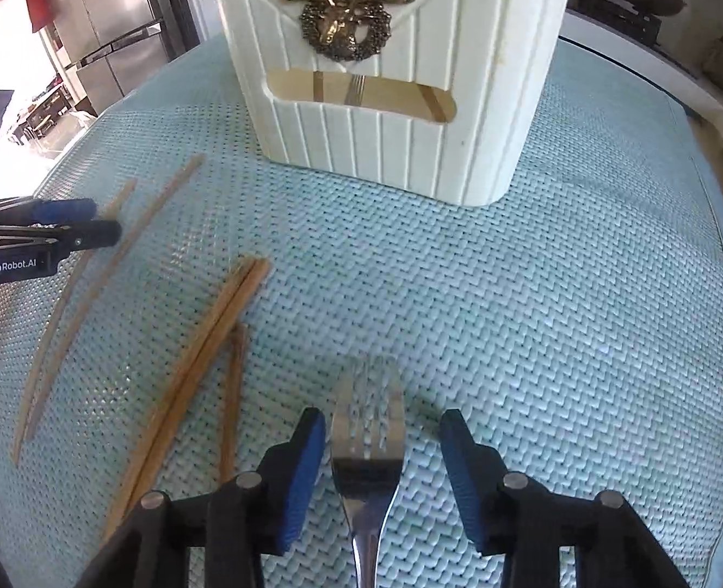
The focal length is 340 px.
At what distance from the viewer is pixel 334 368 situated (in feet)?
0.436

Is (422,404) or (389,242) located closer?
(422,404)

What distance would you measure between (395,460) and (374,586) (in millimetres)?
50

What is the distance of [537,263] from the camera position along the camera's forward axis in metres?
0.150

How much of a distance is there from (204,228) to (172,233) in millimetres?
24

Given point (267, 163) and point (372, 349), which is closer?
point (372, 349)

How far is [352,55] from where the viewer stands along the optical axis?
0.112 metres

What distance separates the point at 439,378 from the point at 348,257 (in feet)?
0.228

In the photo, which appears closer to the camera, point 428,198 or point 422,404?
point 422,404

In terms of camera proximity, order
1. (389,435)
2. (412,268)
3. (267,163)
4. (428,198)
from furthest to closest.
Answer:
1. (267,163)
2. (428,198)
3. (412,268)
4. (389,435)

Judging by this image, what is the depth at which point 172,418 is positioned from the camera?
0.119 metres

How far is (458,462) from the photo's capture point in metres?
0.084

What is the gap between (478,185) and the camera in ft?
0.500

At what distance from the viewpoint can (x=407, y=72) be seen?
11.2 centimetres

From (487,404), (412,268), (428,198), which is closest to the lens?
(487,404)

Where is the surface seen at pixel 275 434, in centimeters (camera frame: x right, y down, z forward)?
(-3.5, 5.5, 12.1)

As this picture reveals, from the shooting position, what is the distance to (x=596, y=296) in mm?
140

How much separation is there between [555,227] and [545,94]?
0.186 m

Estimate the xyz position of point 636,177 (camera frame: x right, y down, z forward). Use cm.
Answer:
(21.1, -9.9, 18.4)

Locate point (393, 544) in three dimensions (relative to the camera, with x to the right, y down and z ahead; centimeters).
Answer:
(1.0, 9.2, 9.8)

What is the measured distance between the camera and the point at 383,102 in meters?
0.132

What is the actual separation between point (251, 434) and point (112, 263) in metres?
0.153

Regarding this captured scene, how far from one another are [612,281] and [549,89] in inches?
8.98
